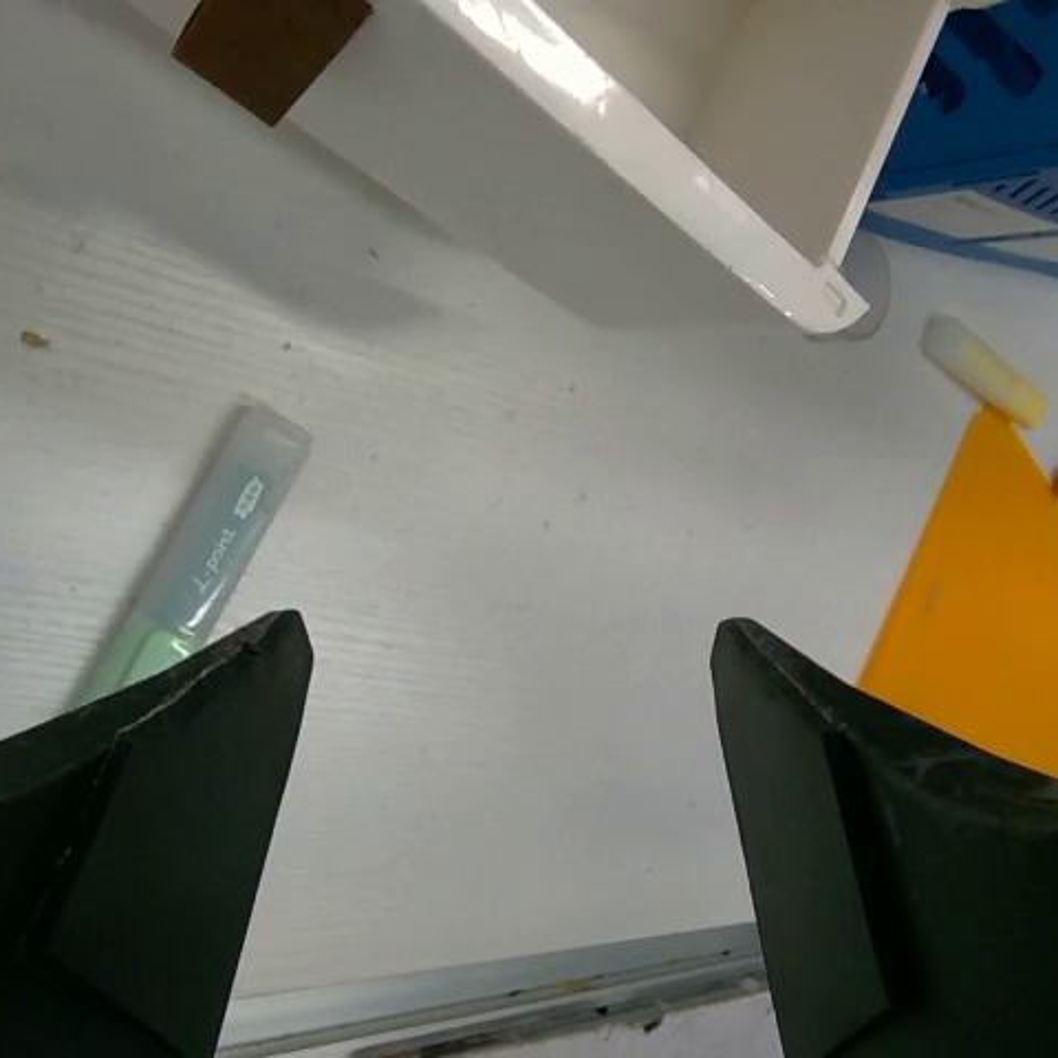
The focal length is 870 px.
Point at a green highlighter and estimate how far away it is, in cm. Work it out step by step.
Position in the image: (210, 549)
Edge pixels: (164, 551), (231, 589)
Span in the image = √((231 - 164)² + (589 - 551)²) = 77 px
True span ≈ 2.3 cm
Depth = focal length × true span / span in the image = 870 × 2.3 / 77 = 26.0 cm
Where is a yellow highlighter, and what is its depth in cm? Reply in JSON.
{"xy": [968, 362], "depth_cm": 48.0}
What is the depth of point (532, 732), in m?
0.363
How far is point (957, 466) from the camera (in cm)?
51.1
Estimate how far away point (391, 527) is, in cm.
30.9
